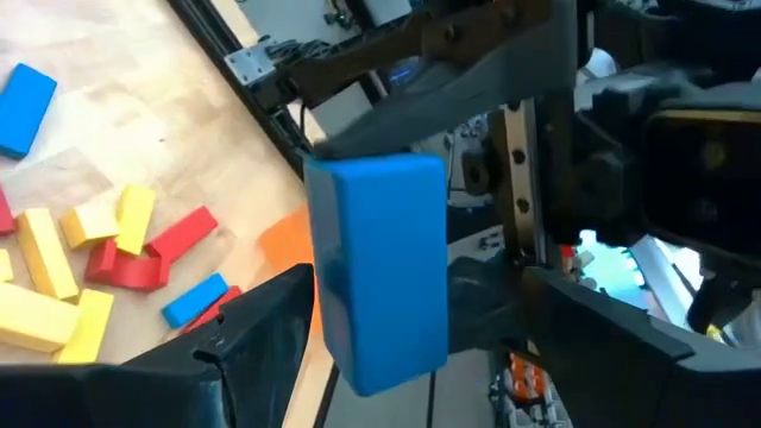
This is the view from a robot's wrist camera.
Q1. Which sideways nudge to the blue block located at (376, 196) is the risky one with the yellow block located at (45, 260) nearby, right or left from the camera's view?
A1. left

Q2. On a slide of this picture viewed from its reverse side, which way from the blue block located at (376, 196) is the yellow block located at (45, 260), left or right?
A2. right

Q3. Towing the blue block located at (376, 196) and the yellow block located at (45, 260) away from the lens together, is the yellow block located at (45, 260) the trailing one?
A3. no

